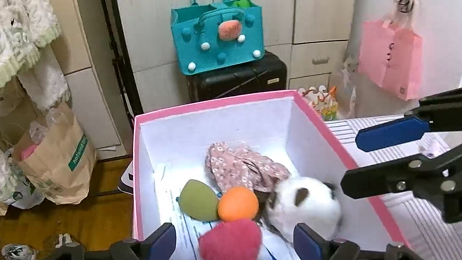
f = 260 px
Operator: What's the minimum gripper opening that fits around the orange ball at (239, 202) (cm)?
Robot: 4.1 cm
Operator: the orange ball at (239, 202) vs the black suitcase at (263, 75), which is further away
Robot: the black suitcase
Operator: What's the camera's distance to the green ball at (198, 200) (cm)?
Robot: 27.2 cm
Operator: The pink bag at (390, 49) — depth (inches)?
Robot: 31.6 in
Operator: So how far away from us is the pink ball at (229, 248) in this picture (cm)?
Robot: 22.9 cm
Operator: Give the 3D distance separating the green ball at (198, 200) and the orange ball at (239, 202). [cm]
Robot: 4.7 cm
